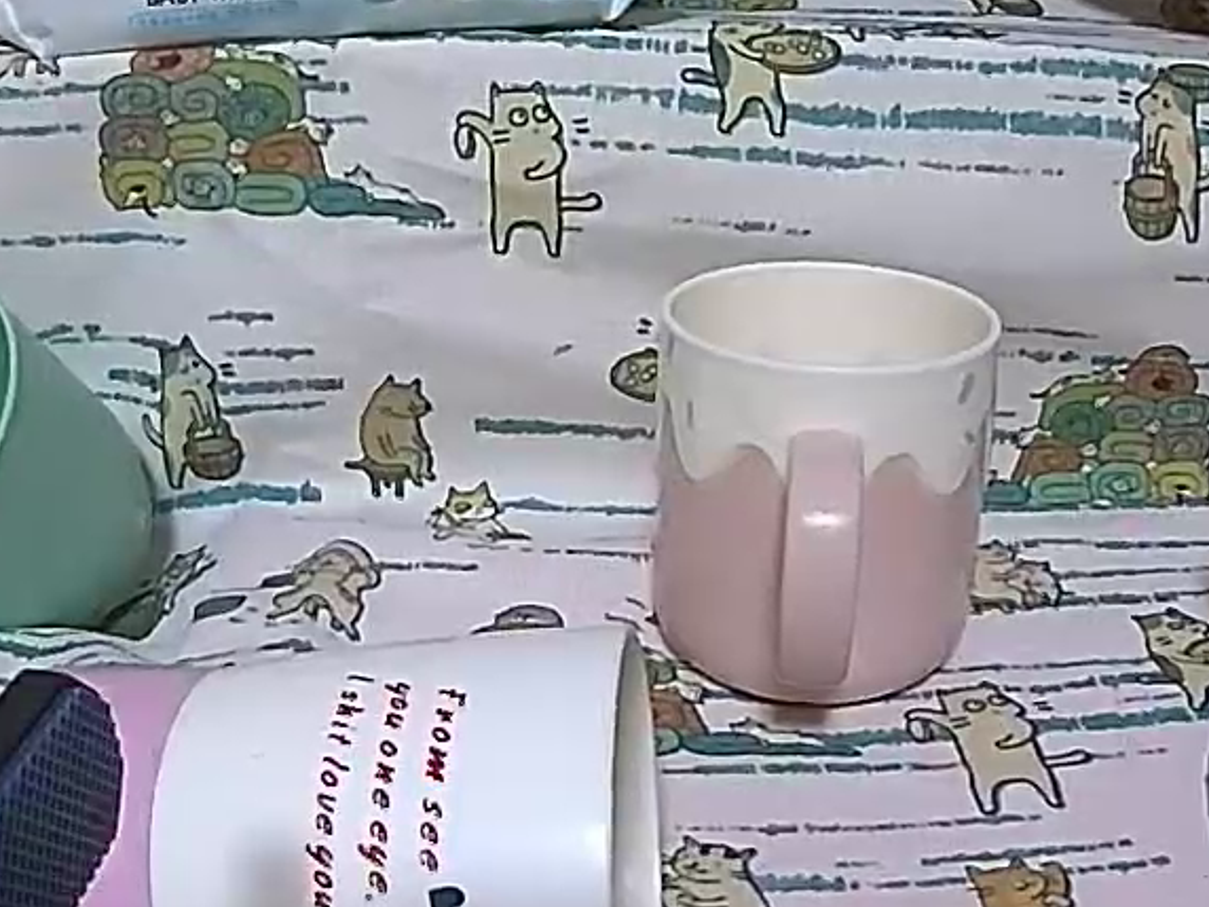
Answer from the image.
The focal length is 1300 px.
(1) Is the 20cm finger gap too small to fit the pink drip-glaze mug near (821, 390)? (yes/no)
Solution: No
(2) State which way the pink drip-glaze mug must move sideways for it to be horizontally centred in the photo.
Solution: Left
